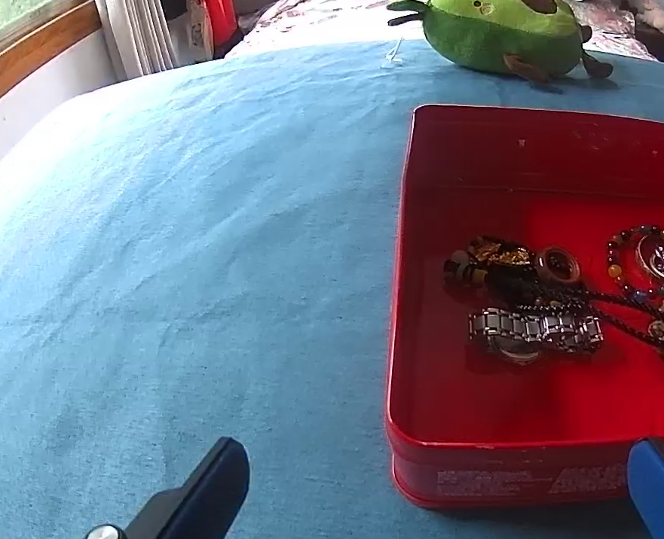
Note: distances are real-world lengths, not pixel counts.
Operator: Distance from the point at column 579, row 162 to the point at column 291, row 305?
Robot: The distance is about 21.9 centimetres.
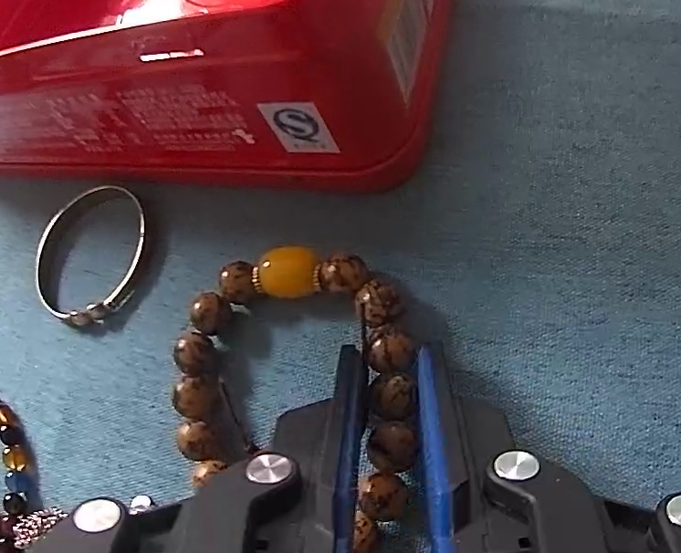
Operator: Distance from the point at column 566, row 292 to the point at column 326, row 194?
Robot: The distance is about 7.1 centimetres.
